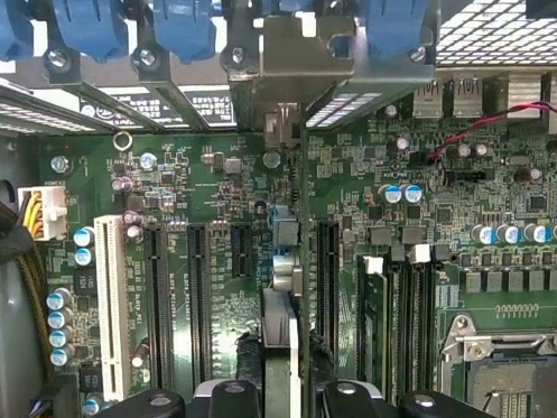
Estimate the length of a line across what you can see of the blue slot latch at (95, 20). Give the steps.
Physical size ≈ 1.2 cm
Opposite edges: (59, 29), (121, 15)
Size in pixels = sqrt((121 - 59)^2 + (29 - 15)^2) = 64 px
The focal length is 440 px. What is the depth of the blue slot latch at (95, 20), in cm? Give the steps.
Distance = focal length * physical size / size in pixels = 440 * 1.2 / 64 = 8.2 cm
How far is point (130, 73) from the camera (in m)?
0.104
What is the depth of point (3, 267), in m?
0.190
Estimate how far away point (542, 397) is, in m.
0.220
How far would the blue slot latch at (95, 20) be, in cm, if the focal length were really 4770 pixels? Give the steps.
Distance = focal length * physical size / size in pixels = 4770 * 1.2 / 64 = 89.4 cm
